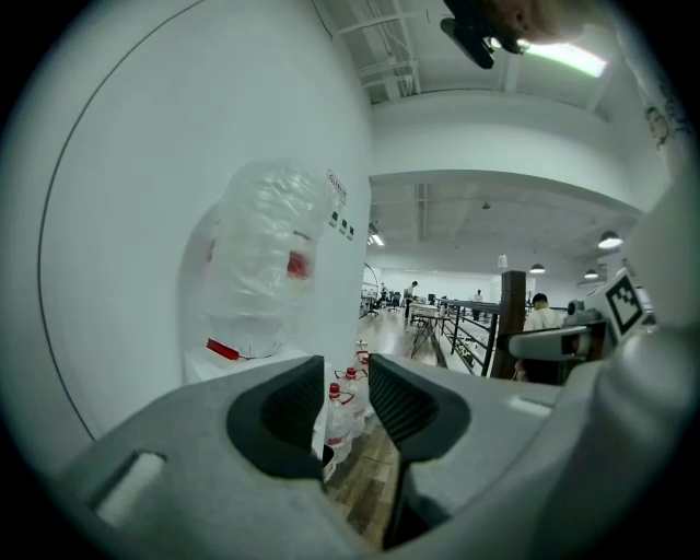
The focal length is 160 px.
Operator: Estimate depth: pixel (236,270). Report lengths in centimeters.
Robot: 27.9
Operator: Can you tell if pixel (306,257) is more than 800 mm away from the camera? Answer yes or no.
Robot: no
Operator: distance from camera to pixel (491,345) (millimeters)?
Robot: 1157
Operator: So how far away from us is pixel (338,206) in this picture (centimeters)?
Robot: 102.7
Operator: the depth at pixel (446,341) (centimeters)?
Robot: 316.6
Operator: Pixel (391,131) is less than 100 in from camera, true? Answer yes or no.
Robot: yes
